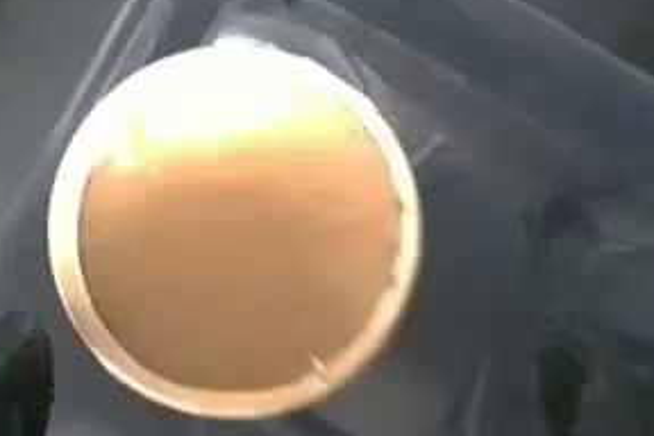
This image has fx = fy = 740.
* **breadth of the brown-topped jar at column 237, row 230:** 59 millimetres
